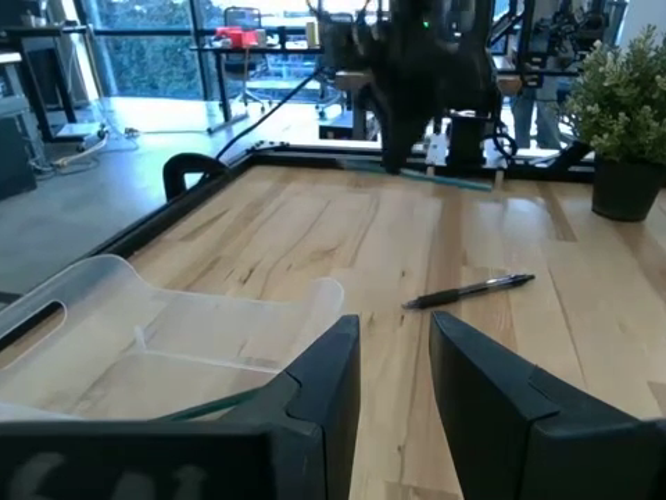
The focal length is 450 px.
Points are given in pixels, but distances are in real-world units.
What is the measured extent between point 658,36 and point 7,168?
3.635m

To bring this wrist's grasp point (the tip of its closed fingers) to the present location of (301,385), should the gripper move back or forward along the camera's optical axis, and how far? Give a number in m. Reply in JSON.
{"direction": "back", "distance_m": 0.040}

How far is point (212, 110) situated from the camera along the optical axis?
463.4 centimetres

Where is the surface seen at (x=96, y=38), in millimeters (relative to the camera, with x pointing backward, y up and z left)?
(-4506, 2084, 2324)

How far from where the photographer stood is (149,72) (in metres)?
4.573

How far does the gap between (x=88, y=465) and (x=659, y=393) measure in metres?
0.373

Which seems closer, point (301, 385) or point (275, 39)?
point (301, 385)

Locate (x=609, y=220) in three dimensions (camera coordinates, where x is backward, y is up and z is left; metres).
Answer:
(-0.562, 0.039, -0.357)

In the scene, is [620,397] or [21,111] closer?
[620,397]

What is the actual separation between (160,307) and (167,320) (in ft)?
0.078

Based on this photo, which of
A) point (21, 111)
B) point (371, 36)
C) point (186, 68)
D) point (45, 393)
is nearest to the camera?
point (45, 393)

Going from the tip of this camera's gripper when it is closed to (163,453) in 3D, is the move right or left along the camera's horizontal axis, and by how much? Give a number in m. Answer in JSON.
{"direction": "left", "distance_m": 0.028}

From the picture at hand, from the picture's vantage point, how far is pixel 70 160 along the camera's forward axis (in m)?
3.676

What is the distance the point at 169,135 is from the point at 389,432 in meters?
4.496

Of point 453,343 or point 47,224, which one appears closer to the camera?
point 453,343

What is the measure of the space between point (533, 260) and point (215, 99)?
181.78 inches

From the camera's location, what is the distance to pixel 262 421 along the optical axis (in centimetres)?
5.8

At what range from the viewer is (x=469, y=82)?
36.9 centimetres

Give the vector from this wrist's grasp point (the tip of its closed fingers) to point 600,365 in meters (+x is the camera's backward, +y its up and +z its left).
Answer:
(-0.219, -0.067, -0.187)

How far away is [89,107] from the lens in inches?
178.30

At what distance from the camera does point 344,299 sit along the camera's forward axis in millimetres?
418

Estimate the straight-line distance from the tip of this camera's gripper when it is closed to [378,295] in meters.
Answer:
0.318

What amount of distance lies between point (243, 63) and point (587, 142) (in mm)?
4286

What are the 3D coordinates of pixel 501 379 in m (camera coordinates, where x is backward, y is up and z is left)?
(-0.069, -0.020, -0.026)

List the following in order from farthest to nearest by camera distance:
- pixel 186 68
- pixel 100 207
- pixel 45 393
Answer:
pixel 186 68, pixel 100 207, pixel 45 393

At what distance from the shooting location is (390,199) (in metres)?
0.644

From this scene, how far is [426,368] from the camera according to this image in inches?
13.12
